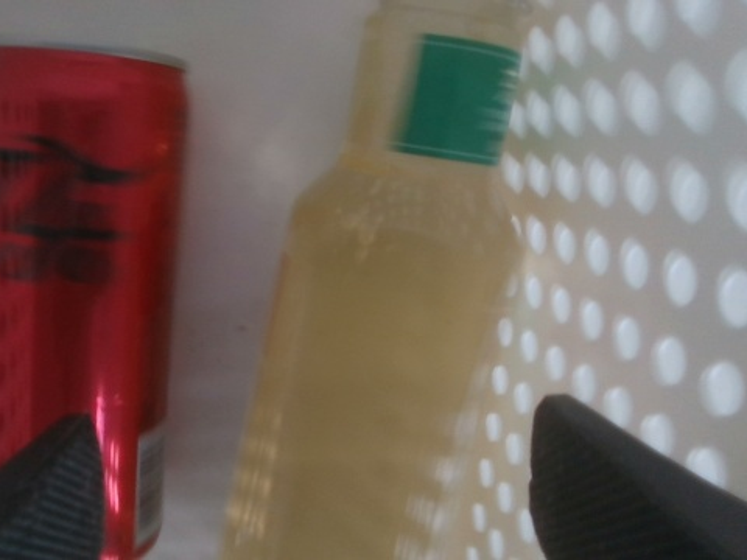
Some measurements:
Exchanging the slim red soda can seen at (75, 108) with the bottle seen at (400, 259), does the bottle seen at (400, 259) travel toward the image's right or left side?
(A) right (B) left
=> B
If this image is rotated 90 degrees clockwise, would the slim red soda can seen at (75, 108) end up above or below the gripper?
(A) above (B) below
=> A
